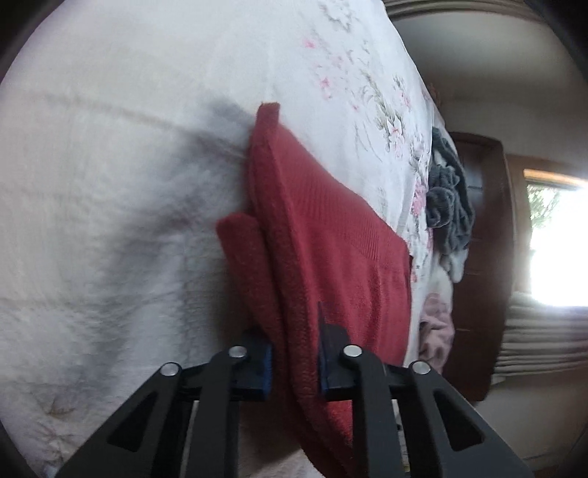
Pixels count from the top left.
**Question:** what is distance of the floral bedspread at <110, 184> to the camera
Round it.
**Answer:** 7 cm

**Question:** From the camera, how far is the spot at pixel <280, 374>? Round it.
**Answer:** 9 cm

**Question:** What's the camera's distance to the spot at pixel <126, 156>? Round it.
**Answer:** 8 cm

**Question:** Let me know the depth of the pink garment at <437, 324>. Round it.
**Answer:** 76 cm

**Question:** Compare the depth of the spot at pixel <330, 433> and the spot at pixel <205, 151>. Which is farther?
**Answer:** the spot at pixel <205, 151>

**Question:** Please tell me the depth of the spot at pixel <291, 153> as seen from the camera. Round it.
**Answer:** 17 cm

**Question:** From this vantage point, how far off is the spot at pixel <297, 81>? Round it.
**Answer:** 18 cm

